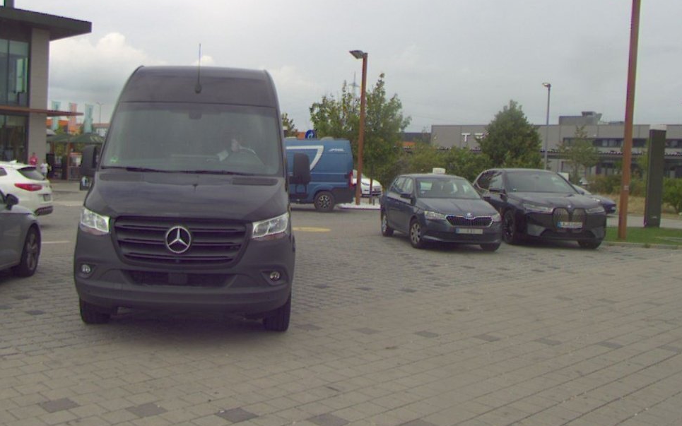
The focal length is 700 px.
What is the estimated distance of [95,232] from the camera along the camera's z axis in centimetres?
566

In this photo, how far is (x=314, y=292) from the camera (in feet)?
27.9

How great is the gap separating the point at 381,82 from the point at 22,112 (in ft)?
72.9

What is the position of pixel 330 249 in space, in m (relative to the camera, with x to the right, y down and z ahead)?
(-0.22, 0.63, 12.75)

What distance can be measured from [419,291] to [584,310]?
184 cm

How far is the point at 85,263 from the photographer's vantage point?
18.7ft

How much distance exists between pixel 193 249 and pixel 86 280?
3.18 ft

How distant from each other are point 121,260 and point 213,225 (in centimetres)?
81

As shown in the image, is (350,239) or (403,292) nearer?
(403,292)

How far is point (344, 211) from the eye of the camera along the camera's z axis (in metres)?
24.4

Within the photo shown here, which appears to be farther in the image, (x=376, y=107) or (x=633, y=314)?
(x=376, y=107)

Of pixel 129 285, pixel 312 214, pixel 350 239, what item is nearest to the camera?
pixel 129 285

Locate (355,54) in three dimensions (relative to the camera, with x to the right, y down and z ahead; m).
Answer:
(0.55, -6.17, 28.42)

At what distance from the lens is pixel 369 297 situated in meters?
8.45

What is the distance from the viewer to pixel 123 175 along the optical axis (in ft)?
19.9

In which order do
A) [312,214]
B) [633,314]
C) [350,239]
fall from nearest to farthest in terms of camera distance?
[633,314]
[350,239]
[312,214]

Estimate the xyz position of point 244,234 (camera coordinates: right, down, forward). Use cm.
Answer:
(-80, 18, 573)

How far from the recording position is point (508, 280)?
1038 cm

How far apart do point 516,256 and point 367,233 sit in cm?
415

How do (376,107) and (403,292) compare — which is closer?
(403,292)

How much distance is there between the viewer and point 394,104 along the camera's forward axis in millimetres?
28667

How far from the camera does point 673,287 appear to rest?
34.5ft

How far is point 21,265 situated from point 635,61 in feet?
48.3
